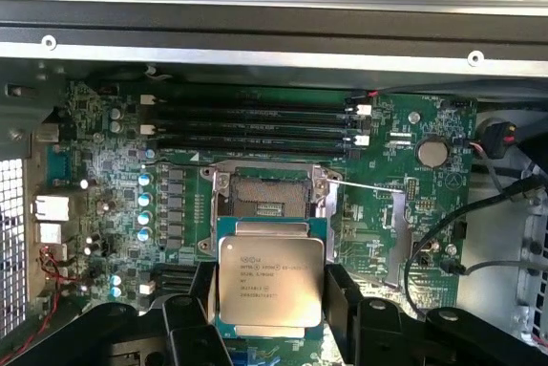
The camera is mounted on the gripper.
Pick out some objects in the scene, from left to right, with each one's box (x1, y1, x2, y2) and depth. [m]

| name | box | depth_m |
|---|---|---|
| blue capacitor | [137, 227, 152, 242] | 0.280 |
| blue capacitor | [137, 193, 152, 206] | 0.278 |
| blue capacitor | [137, 173, 152, 186] | 0.276 |
| blue capacitor | [137, 211, 152, 226] | 0.279 |
| metal CPU socket | [219, 222, 325, 328] | 0.140 |
| black cable | [375, 78, 548, 95] | 0.209 |
| black cable | [403, 175, 545, 317] | 0.231 |
| black cable | [463, 260, 548, 276] | 0.276 |

